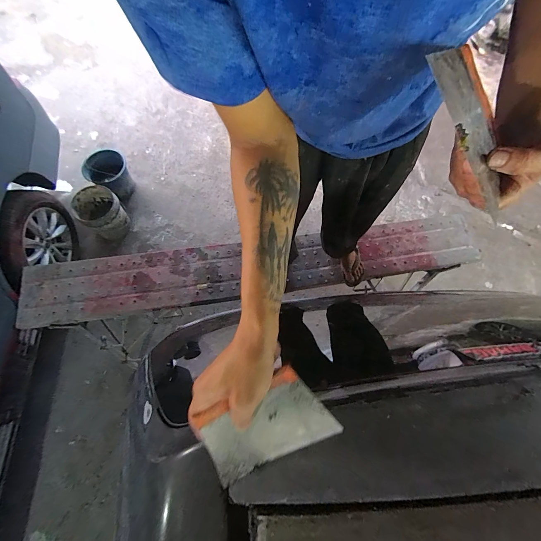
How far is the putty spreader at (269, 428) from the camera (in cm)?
30.9
